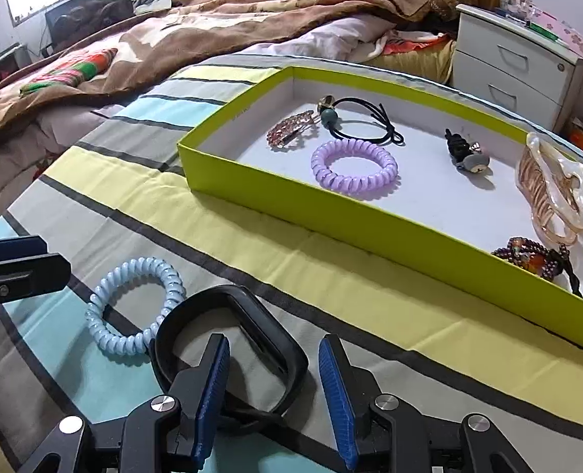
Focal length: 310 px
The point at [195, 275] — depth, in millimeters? Its depth is about 150 millimeters.
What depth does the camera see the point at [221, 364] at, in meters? I'd estimate 0.096 meters.
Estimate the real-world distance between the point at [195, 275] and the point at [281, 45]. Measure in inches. Looks like 23.1 inches.
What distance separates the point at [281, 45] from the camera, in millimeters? It's roughly 561 millimeters from the lens.
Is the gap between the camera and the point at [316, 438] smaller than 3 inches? No.
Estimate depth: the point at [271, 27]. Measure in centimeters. Around 73.8 centimeters.
